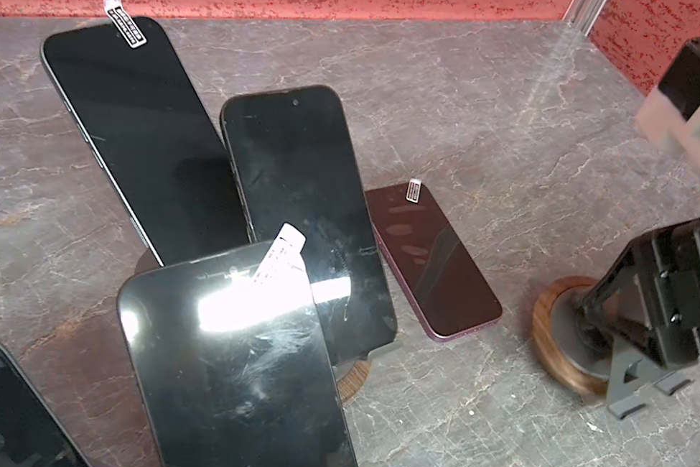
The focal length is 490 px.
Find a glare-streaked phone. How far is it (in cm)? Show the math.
Location: (444, 284)
Edge pixels: (390, 186), (470, 331)
Span in the image = sqrt((470 - 390)**2 + (331 - 186)**2) = 166 px
Physical span ~ 14.3 cm
Distance = focal length * physical span / span in the image = 490 * 14.3 / 166 = 42.2 cm
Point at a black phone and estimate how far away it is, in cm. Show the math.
Location: (128, 89)
Edge pixels: (100, 164), (204, 111)
Span in the image = sqrt((204 - 100)**2 + (164 - 111)**2) = 117 px
Physical span ~ 6.9 cm
Distance = focal length * physical span / span in the image = 490 * 6.9 / 117 = 28.9 cm
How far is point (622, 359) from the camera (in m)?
0.312
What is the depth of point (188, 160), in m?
0.290
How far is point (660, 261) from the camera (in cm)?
24.4
